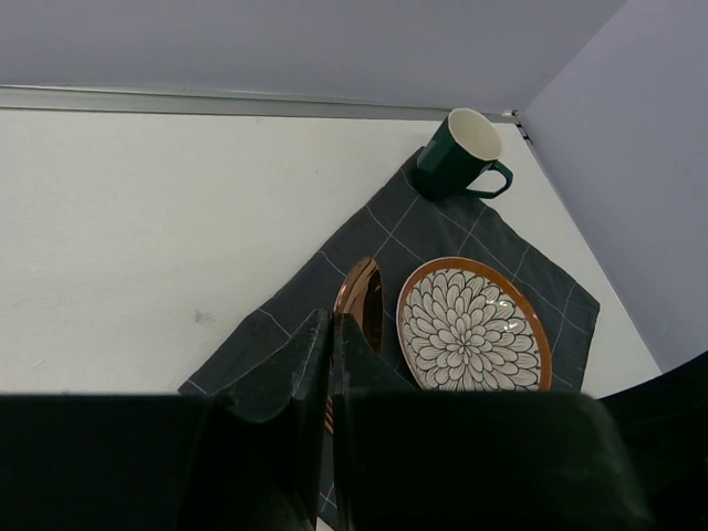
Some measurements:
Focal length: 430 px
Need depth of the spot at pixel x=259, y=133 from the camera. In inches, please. 21.5
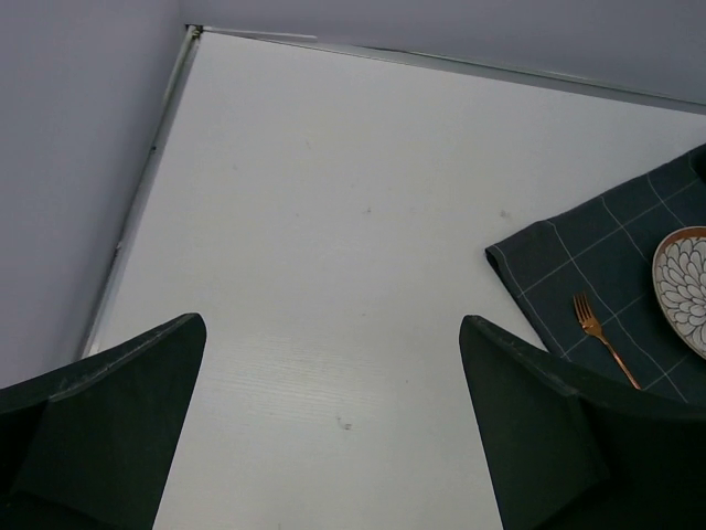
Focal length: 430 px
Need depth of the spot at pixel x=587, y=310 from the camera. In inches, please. 21.4
